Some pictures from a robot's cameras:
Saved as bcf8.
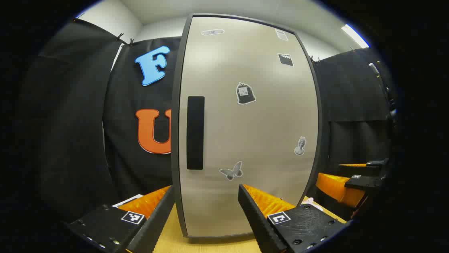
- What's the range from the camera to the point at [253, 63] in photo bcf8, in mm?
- Approximately 251 mm.
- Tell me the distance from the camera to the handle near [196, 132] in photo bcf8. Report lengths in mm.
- 236 mm, roughly.
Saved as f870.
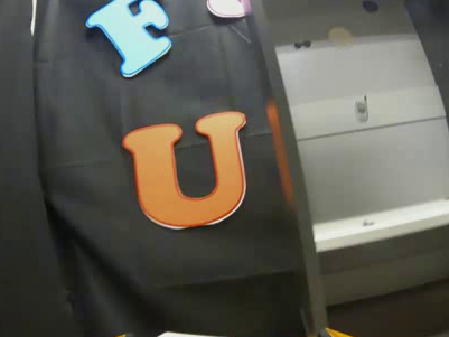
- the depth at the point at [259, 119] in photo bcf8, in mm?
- The camera is 251 mm from the point at [259, 119] in photo bcf8.
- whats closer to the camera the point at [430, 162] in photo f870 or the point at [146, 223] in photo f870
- The point at [430, 162] in photo f870 sits closer.
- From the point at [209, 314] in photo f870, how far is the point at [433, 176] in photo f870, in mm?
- It's about 590 mm.
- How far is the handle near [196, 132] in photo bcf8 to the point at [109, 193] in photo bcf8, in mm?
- Close to 879 mm.
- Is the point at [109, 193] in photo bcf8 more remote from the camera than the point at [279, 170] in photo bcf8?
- Yep
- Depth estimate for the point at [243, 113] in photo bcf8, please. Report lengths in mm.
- 247 mm, roughly.
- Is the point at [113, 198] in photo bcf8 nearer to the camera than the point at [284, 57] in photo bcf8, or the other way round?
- The point at [284, 57] in photo bcf8 is nearer the lens.
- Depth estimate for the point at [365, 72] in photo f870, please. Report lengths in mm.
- Looks like 631 mm.
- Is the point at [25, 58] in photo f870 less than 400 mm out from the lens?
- Nope
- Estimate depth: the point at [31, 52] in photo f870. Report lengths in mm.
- Roughly 886 mm.
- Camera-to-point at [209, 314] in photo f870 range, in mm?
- It's 767 mm away.
